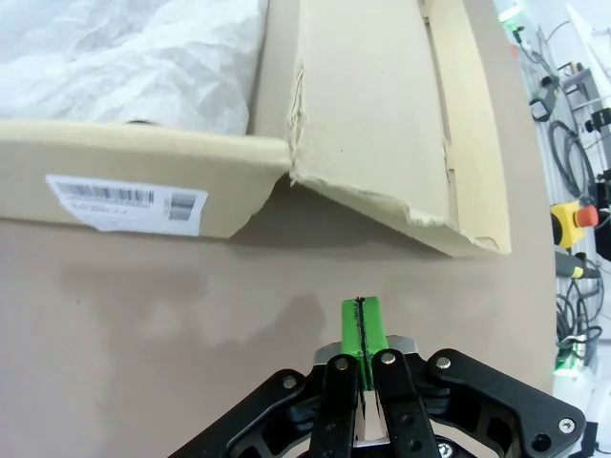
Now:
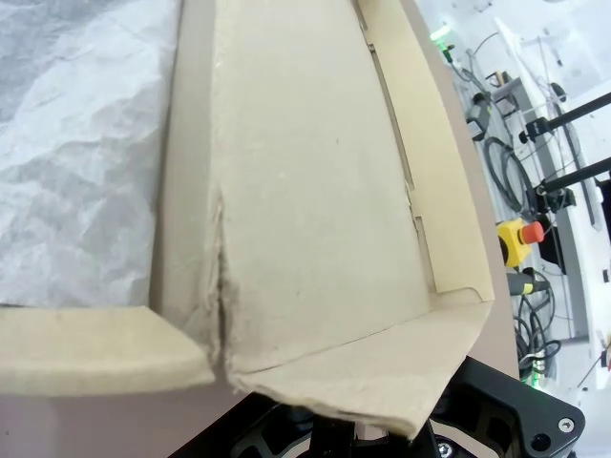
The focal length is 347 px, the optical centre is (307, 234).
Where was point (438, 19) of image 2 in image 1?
[509, 0]
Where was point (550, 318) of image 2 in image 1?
[597, 309]
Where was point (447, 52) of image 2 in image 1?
[516, 32]
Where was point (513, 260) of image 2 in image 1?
[566, 242]
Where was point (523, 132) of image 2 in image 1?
[589, 121]
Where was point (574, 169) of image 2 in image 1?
out of view
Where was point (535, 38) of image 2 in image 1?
[605, 29]
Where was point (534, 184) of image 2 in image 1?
[595, 173]
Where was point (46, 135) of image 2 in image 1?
[177, 37]
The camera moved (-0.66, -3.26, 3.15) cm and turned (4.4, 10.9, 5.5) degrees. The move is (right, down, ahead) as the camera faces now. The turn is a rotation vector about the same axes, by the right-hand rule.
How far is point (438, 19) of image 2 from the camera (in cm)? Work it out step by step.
Same point in image 1: (509, 0)
Lens distortion: too large to triangulate
Depth by eye ≈ 63.4 cm
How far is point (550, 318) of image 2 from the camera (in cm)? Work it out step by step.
Same point in image 1: (597, 309)
Lens distortion: too large to triangulate
Depth by eye ≈ 64.5 cm
